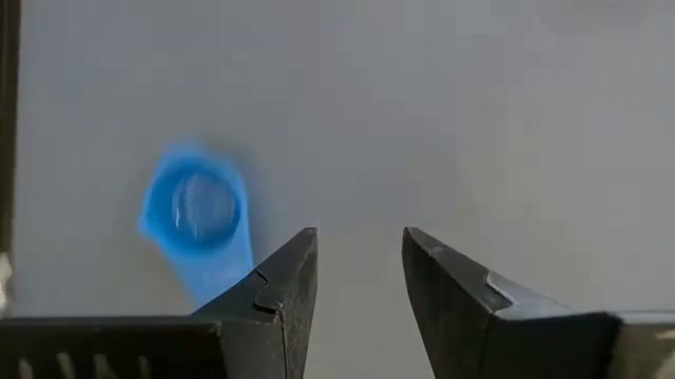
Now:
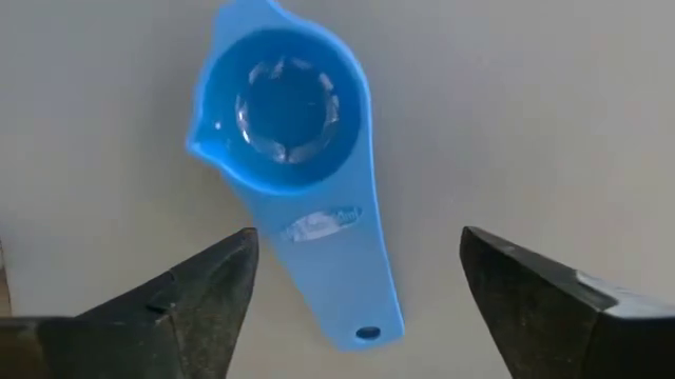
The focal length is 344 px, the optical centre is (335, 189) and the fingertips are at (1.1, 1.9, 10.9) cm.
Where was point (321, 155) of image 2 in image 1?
[217, 233]
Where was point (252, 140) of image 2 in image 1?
[180, 223]
